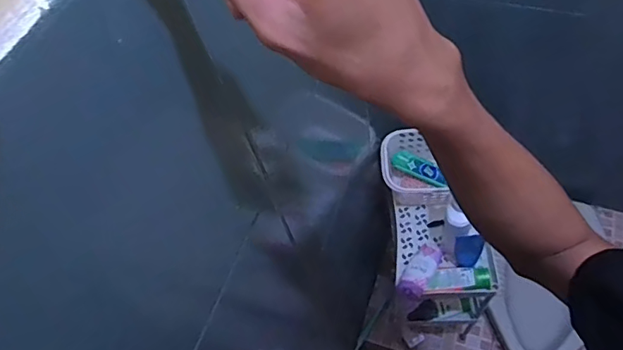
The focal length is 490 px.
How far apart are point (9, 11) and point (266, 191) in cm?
89.3

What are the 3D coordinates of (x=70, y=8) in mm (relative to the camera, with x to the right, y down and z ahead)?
(-106, -74, 223)

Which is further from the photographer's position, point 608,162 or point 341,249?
point 608,162

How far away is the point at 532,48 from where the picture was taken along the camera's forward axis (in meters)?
1.541

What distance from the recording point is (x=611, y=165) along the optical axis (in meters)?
1.593

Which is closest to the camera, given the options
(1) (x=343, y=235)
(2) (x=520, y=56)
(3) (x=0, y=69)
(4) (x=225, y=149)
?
(3) (x=0, y=69)

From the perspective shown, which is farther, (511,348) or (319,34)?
(511,348)

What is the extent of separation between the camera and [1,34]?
20.5cm

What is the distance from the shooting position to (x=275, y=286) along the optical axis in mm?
1318

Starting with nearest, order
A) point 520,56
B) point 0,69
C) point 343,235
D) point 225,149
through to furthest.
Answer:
point 0,69 < point 225,149 < point 343,235 < point 520,56

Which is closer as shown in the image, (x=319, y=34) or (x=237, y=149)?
(x=319, y=34)

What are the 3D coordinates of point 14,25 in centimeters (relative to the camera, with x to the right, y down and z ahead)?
(-12.1, -6.2, 20.8)

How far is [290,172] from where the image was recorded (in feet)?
3.661

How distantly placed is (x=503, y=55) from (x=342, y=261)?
887mm

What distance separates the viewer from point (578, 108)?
1.585 metres

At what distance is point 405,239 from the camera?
41.71 inches

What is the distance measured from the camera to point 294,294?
130.8 centimetres

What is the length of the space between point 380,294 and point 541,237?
121.7 cm

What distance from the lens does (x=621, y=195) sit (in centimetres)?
160.9

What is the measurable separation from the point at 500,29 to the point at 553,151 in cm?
50.6

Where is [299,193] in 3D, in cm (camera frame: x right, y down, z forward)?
(-2.4, 4.1, 113.2)

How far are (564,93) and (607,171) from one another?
1.028ft

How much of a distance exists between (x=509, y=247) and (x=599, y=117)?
144.1cm
